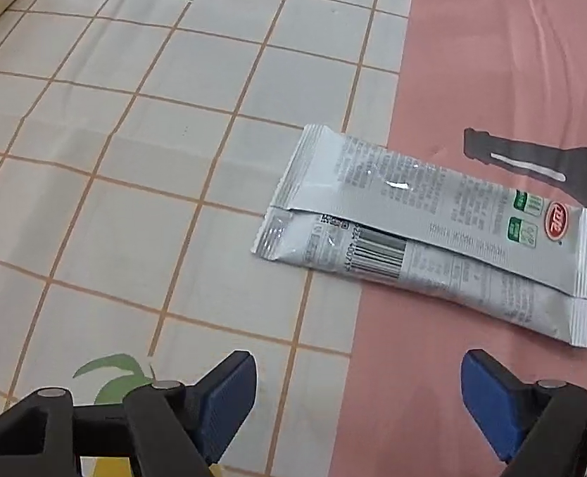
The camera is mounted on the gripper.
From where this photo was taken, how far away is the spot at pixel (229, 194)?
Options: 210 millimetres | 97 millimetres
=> 210 millimetres
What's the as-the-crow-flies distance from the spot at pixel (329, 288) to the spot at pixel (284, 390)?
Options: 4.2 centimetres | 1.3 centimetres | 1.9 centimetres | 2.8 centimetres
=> 4.2 centimetres
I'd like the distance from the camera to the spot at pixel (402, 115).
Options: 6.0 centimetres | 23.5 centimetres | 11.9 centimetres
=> 23.5 centimetres
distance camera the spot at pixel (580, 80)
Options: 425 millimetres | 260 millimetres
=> 260 millimetres
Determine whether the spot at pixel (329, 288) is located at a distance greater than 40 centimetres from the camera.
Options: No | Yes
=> No
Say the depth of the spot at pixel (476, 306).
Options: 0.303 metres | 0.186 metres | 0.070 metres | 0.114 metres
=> 0.186 metres
